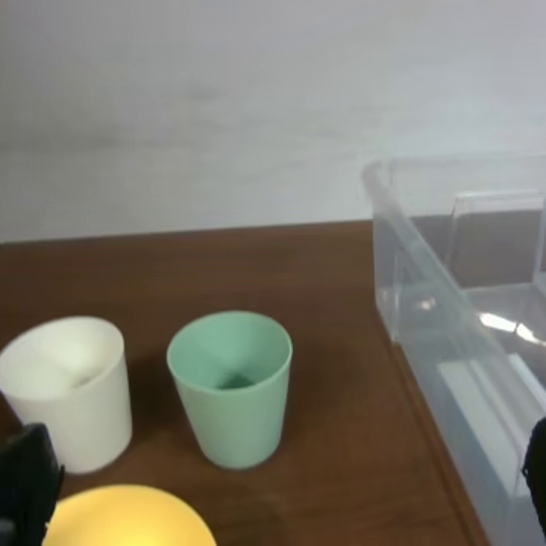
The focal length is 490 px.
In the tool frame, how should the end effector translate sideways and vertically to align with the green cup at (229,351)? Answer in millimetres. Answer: Left by 48 mm / down by 132 mm
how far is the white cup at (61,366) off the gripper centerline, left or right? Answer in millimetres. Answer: Left by 168 mm
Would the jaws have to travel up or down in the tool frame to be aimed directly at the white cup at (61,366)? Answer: Down
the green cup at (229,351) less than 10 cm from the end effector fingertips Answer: No
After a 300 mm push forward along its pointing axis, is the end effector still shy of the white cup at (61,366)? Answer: No
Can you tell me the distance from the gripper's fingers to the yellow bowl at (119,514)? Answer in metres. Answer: 0.223 m
